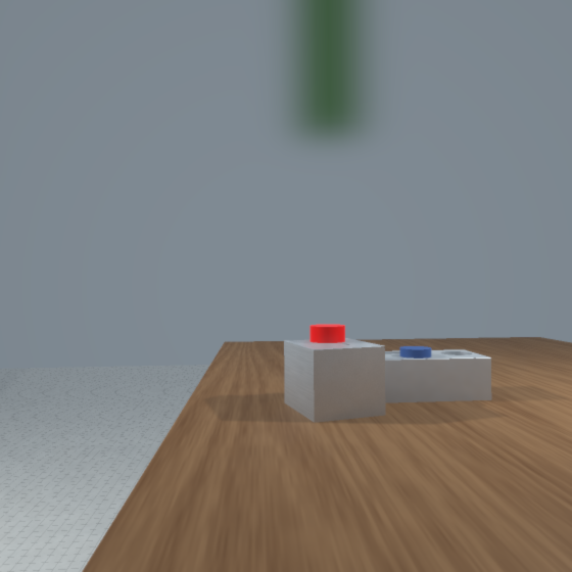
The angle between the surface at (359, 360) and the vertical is 0 deg.
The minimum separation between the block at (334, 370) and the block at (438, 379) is 1.4cm.
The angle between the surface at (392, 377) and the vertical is 0 deg.
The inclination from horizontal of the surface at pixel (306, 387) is 90 deg.
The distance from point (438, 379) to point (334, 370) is 16.3cm.
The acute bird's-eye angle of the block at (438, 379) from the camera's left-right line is 4 deg.
